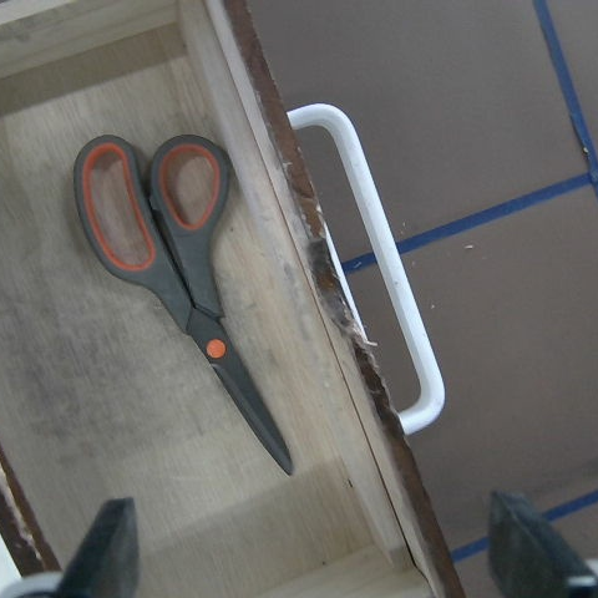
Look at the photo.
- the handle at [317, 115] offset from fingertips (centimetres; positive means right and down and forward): +1.1, -13.2, +12.1
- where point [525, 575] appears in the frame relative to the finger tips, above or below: below
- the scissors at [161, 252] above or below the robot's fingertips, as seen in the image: above
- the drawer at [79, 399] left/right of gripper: left
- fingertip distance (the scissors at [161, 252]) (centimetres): 16.5
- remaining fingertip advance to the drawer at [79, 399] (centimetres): 13.4
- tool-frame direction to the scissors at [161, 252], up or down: up
